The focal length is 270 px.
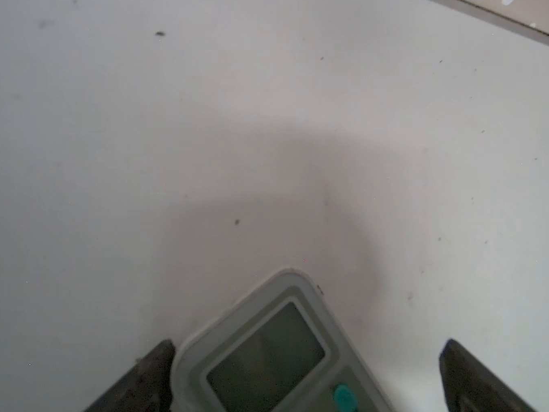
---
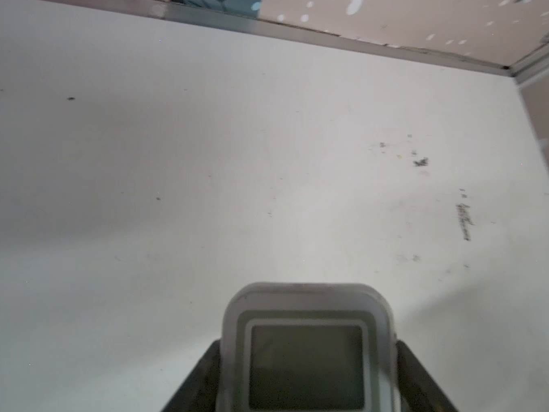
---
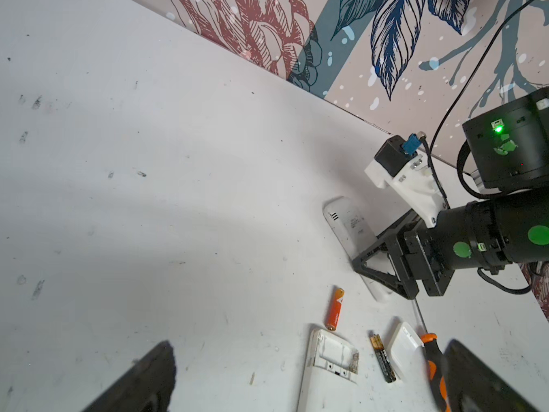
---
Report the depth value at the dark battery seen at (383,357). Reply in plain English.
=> In camera coordinates, the dark battery seen at (383,357) has a depth of 28.8 cm.
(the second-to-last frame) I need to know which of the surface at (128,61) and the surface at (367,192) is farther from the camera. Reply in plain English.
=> Given the surface at (128,61) and the surface at (367,192), the farther one from the lens is the surface at (367,192).
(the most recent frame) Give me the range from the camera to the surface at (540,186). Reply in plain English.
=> The surface at (540,186) has a depth from the camera of 19.0 cm.
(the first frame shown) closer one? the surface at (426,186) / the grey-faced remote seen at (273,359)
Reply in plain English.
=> Of the surface at (426,186) and the grey-faced remote seen at (273,359), the lower depth value goes to the grey-faced remote seen at (273,359).
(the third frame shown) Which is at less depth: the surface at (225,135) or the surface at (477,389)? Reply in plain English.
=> In the comparison between the surface at (225,135) and the surface at (477,389), the closer to the camera is the surface at (477,389).
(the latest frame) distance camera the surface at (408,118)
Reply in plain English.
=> Seen from the camera, the surface at (408,118) lies at a depth of 60.4 cm.
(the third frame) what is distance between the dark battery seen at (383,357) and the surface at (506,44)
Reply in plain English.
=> Between the dark battery seen at (383,357) and the surface at (506,44), the distance is 58.9 cm.
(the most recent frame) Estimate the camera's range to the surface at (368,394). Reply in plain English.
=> From where the picture was taken, the surface at (368,394) is about 26.5 cm away.
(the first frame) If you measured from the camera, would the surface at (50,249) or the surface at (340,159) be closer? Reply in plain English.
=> Checking the surface at (50,249) against the surface at (340,159), the one with less depth is the surface at (50,249).
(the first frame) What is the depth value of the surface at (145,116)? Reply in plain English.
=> Along the camera's viewing axis, the surface at (145,116) is 12.0 cm out.
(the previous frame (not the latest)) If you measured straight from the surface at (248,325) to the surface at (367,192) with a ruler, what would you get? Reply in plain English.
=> In the real scene, the surface at (248,325) and the surface at (367,192) are separated by 24.1 cm, point to point.
